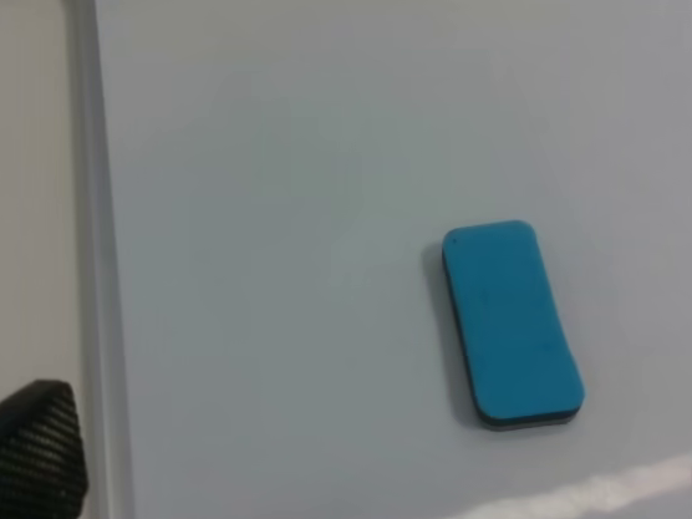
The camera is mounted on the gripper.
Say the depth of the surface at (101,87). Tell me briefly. The depth of the surface at (101,87) is 48.8 cm.
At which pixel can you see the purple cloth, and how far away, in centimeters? There isn't a purple cloth in this view.
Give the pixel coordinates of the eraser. (513,322)
